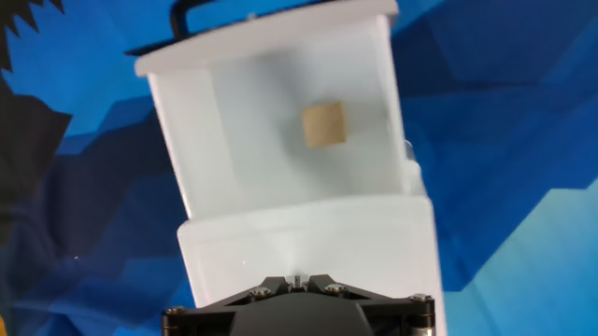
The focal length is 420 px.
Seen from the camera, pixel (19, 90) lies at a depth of 20.1 inches.
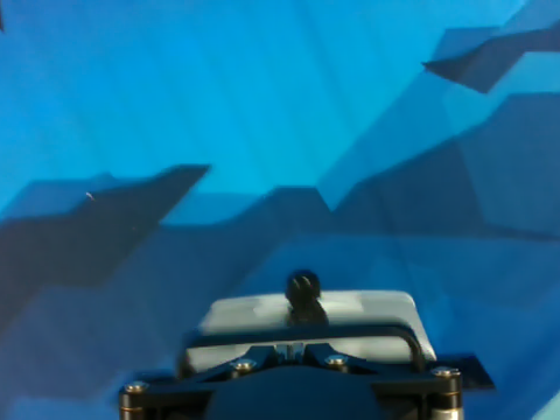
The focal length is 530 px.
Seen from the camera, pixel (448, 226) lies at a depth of 16.5 inches.
